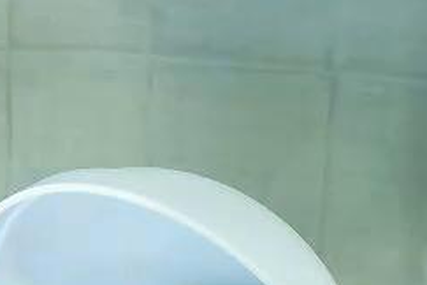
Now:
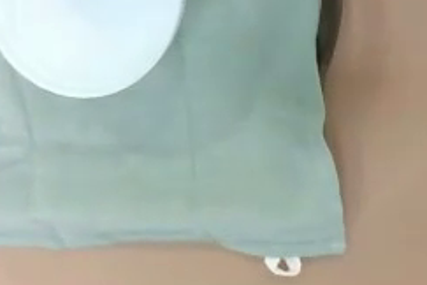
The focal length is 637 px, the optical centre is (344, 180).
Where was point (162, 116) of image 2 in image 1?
[299, 190]
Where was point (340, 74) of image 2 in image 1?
out of view
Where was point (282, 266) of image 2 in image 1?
out of view
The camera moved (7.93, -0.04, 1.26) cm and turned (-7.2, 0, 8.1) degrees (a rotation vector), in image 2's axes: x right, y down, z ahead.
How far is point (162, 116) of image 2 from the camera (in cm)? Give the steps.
Same point in image 1: (299, 190)
Lens distortion: too large to triangulate
Estimated depth: about 36.9 cm
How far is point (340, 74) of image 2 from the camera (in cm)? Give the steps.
Same point in image 1: out of view, so can't triangulate
Estimated depth: about 36.4 cm
